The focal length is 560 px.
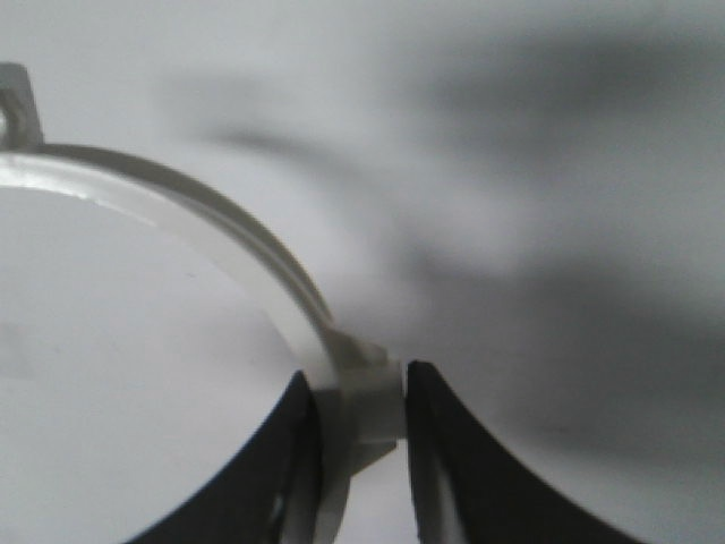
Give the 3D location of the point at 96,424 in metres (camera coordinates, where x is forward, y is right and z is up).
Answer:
(0.210, -0.098, -0.062)

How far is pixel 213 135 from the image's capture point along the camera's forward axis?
0.563 ft

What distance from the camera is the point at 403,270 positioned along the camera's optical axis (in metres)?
0.17

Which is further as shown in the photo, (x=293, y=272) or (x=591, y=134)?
(x=591, y=134)

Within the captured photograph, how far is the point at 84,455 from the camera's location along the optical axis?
0.702 ft

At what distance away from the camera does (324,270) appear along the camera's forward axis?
17.5cm

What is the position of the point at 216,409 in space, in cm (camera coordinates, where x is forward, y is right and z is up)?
(19.6, -5.0, -5.3)

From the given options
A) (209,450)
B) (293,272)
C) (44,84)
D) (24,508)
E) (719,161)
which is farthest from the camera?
(24,508)

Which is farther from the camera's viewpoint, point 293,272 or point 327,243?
point 327,243

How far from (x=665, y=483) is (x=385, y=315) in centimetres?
10.3

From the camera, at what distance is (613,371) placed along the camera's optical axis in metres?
0.17

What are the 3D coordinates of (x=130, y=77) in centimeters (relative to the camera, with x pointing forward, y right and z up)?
(17.5, -7.1, 5.6)

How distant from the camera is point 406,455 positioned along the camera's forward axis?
80 mm

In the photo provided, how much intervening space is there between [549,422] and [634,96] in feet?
0.33

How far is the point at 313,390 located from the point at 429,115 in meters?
0.09

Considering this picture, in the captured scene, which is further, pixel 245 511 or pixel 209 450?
pixel 209 450

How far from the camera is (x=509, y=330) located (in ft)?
0.56

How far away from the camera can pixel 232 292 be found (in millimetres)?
184

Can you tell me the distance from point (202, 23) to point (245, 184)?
4.8 cm

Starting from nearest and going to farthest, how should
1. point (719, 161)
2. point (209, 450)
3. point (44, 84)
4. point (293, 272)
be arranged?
1. point (293, 272)
2. point (719, 161)
3. point (44, 84)
4. point (209, 450)

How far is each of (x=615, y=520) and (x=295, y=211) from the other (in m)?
0.14

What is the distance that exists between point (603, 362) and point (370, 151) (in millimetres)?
95

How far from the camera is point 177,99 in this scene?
173 mm
